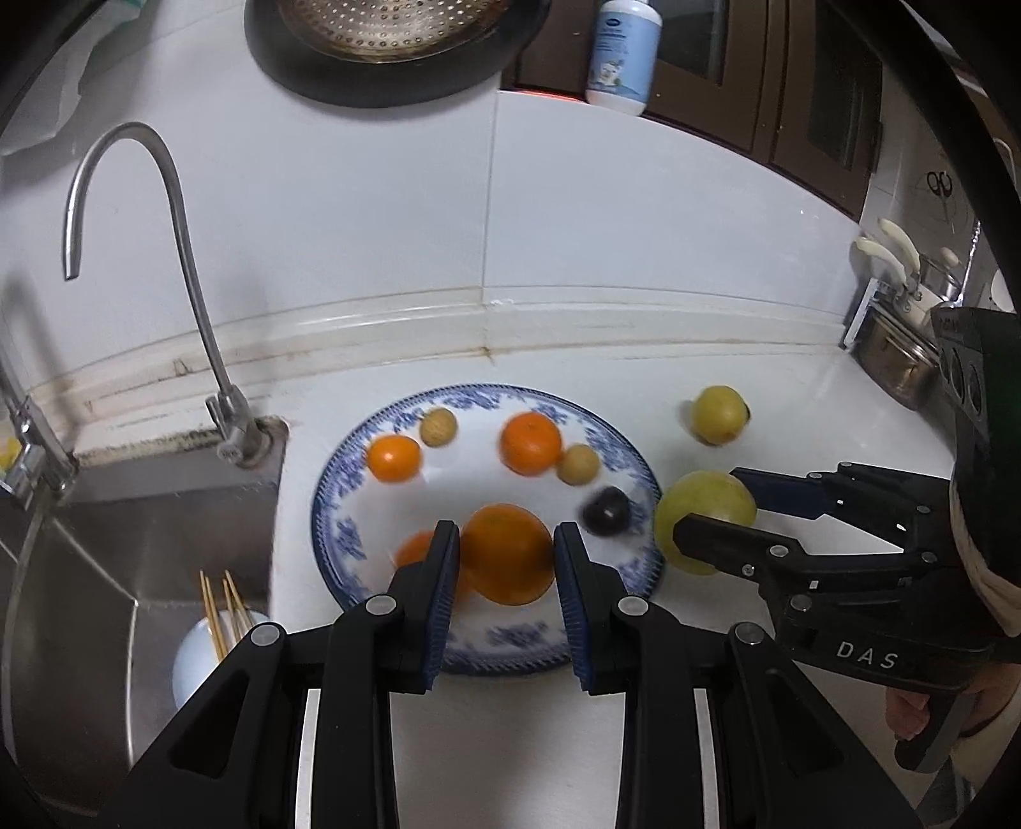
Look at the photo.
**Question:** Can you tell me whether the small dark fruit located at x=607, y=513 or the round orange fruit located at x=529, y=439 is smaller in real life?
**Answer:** the small dark fruit

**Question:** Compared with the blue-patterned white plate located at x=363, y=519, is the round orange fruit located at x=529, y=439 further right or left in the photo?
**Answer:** right

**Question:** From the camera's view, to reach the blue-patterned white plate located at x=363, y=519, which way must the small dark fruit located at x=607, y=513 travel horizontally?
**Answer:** left

